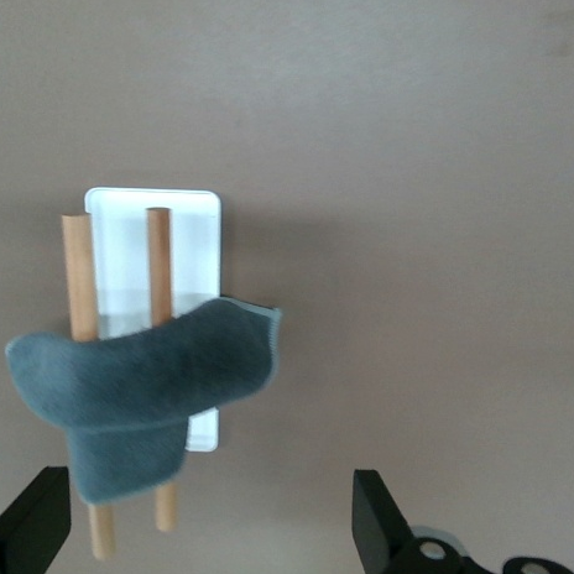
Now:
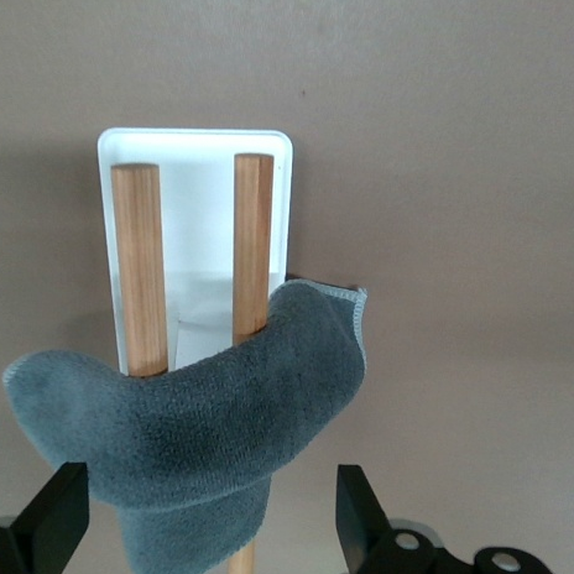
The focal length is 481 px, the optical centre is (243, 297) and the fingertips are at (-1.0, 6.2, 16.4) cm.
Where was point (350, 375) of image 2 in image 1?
[254, 368]
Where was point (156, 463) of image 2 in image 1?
[83, 396]
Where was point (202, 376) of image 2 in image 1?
[116, 344]
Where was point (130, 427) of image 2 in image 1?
[68, 371]
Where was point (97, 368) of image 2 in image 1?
[57, 338]
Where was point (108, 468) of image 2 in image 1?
[56, 400]
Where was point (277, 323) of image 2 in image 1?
[180, 319]
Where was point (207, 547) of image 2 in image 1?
[128, 474]
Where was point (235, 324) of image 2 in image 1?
[151, 318]
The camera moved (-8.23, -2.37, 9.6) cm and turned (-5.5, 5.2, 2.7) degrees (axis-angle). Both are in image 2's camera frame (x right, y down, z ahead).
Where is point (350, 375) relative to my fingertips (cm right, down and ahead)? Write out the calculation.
Same point in image 1: (254, 368)
Lens distortion: small
Corrected for the turn = (254, 368) rotated by (5.5, -5.2, -2.7) degrees = (213, 322)
Disparity in x = 213 - 350 = -137 px
Pixels from centre = 213 - 243 = -30 px
Depth = (focal length * move right - pixels from centre * move ahead) / disparity = (481 * (-8.23) - (-30) * 9.6) / (-137) = (-3958.63 - (-288)) / (-137) = -3670.63 / (-137) = 26.8 cm
Right of the camera = (x - centre x) * depth / focal length = (350 - 243) * 26.8 / 481 = 6.0 cm
Down from the camera = (y - centre y) * depth / focal length = (375 - 297) * 26.8 / 481 = 4.3 cm
From the fingertips = (right, down, depth) - fingertips = (6.0, 4.3, 26.8) - (-1.0, 6.2, 16.4) = (7.0, -1.9, 10.4) cm
Between the fingers? no
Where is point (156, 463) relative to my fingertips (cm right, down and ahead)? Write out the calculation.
Same point in image 1: (83, 396)
Lens distortion: small
Corrected for the turn = (83, 396) rotated by (5.5, -5.2, -2.7) degrees = (40, 360)
Disparity in x = 40 - 156 = -116 px
Pixels from centre = 40 - 243 = -203 px
Depth = (focal length * move right - pixels from centre * move ahead) / disparity = (481 * (-8.23) - (-203) * 9.6) / (-116) = (-3958.63 - (-1948.8)) / (-116) = -2009.83 / (-116) = 17.3 cm
Right of the camera = (x - centre x) * depth / focal length = (156 - 243) * 17.3 / 481 = -3.1 cm
Down from the camera = (y - centre y) * depth / focal length = (463 - 297) * 17.3 / 481 = 6.0 cm
From the fingertips = (right, down, depth) - fingertips = (-3.1, 6.0, 17.3) - (-1.0, 6.2, 16.4) = (-2.1, -0.2, 0.9) cm
Between the fingers? maybe
